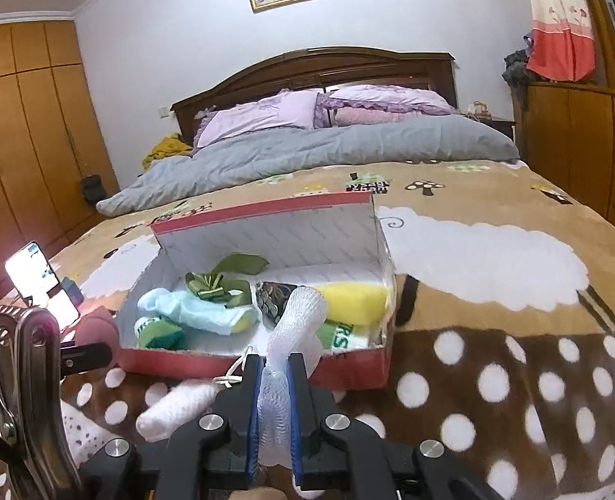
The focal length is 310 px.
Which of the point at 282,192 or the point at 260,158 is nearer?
the point at 282,192

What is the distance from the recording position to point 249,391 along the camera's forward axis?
3.48 inches

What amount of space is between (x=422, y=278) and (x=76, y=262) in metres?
0.871

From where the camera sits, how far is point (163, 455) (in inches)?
2.23

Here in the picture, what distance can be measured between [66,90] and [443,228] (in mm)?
3014

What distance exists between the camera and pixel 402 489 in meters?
0.057

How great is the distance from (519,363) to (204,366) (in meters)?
0.257

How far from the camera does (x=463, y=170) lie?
730 millimetres

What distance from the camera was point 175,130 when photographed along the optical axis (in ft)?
7.385

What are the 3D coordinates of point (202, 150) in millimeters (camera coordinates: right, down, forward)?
(-558, -560, 1544)

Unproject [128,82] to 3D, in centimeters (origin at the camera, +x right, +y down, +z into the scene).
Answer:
(-149.4, -153.7, 204.8)

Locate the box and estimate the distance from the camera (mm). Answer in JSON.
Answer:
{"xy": [210, 362], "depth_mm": 216}

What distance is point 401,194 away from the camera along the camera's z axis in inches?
23.88

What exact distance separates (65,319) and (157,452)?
493 millimetres

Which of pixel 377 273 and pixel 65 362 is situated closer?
pixel 65 362

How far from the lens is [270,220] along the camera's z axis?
0.330 metres

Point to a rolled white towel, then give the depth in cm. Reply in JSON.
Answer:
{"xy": [177, 406], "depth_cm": 18.1}

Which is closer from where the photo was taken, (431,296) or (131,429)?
(131,429)

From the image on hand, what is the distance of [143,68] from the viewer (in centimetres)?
198.2

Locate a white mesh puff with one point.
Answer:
(293, 334)
